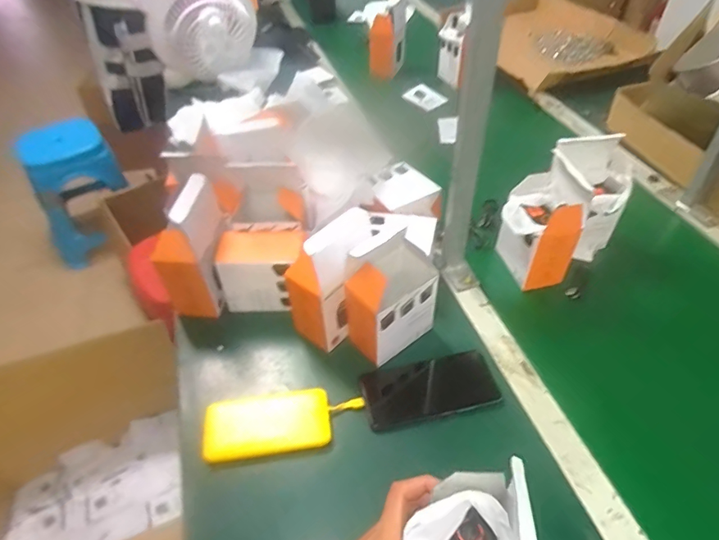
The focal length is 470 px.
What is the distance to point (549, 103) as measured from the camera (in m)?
1.044

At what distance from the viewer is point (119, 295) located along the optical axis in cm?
163.0

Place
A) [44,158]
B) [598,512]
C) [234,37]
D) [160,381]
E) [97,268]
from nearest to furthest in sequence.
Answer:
[598,512] → [234,37] → [160,381] → [44,158] → [97,268]

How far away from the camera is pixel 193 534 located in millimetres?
513

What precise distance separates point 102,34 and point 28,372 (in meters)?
0.903

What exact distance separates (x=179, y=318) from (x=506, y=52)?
39.81 inches

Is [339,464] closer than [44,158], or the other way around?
[339,464]

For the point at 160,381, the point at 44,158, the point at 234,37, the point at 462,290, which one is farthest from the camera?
the point at 44,158

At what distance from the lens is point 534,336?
31.06 inches

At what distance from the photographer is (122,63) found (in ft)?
4.113

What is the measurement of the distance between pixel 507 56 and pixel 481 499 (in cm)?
108.1

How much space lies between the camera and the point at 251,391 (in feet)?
1.874

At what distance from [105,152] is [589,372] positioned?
1.525 metres

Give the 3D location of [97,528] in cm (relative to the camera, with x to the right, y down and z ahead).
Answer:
(-60.4, 59.4, 107.8)

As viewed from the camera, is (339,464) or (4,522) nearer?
(339,464)

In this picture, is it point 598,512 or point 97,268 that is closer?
point 598,512

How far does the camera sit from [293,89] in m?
0.979

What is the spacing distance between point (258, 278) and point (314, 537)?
312 mm

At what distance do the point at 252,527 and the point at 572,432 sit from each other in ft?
1.223

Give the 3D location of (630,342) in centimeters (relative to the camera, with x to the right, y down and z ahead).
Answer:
(43.2, 11.6, 74.5)

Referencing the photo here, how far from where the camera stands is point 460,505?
0.356 meters

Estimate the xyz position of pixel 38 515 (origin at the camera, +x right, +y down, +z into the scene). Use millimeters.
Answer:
(-748, 573, 1093)

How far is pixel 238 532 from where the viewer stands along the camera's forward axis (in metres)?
0.520
